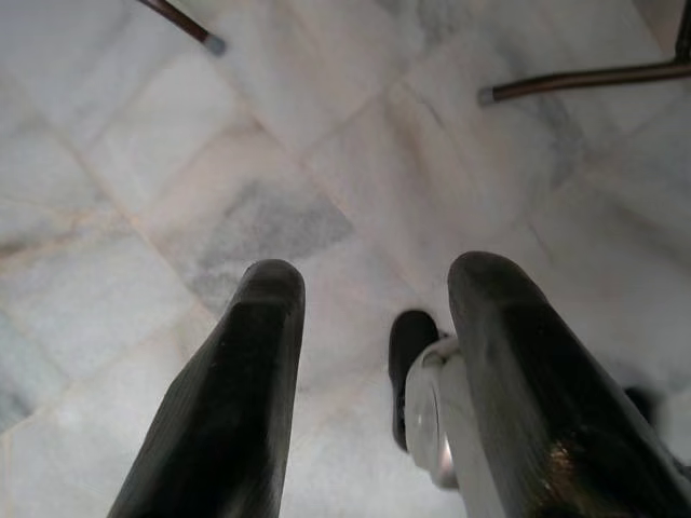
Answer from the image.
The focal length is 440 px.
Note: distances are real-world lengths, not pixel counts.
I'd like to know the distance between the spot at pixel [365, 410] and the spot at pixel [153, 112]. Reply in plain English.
Straight-line distance, the spot at pixel [365, 410] to the spot at pixel [153, 112]: 559 mm.
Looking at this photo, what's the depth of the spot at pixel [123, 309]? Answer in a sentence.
In this image, the depth of the spot at pixel [123, 309] is roughly 664 mm.
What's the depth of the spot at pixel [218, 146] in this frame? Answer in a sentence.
Measured from the camera, the spot at pixel [218, 146] is 673 mm away.
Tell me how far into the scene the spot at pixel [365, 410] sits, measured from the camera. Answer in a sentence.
Looking through the camera, the spot at pixel [365, 410] is about 631 mm away.
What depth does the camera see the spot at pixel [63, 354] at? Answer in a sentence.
The depth of the spot at pixel [63, 354] is 665 mm.
